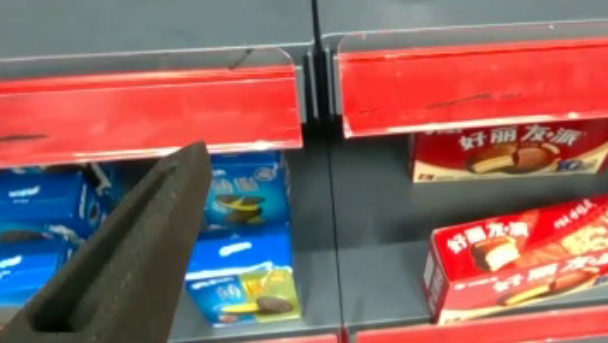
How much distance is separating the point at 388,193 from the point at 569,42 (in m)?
0.37

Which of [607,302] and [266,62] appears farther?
[607,302]

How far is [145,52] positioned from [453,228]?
302 millimetres

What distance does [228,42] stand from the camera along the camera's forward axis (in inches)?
10.12

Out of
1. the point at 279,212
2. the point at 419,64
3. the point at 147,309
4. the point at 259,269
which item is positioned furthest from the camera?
the point at 279,212

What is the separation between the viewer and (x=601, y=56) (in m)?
0.23

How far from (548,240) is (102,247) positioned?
0.43 metres

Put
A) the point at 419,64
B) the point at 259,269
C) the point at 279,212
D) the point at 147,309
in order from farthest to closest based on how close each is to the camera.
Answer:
the point at 279,212
the point at 259,269
the point at 419,64
the point at 147,309

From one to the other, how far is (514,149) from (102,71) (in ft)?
1.38

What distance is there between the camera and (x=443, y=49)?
9.42 inches

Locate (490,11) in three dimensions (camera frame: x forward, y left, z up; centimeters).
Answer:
(24.3, -8.2, 7.1)

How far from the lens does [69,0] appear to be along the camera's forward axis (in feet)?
0.94

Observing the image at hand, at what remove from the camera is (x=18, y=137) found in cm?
25.4

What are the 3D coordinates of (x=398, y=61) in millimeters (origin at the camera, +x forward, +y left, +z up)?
(239, -41, 47)

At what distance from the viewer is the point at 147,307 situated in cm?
9.4

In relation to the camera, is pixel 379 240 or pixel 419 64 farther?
pixel 379 240

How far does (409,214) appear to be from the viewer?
0.58 metres

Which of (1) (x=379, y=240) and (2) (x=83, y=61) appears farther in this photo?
(1) (x=379, y=240)

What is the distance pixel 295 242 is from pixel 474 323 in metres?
0.19

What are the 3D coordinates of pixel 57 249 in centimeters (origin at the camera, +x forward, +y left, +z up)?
(47.2, 18.8, -6.0)

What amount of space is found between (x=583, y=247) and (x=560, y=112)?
0.26 metres

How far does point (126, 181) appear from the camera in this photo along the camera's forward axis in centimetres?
58.3

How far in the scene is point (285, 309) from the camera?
20.08 inches
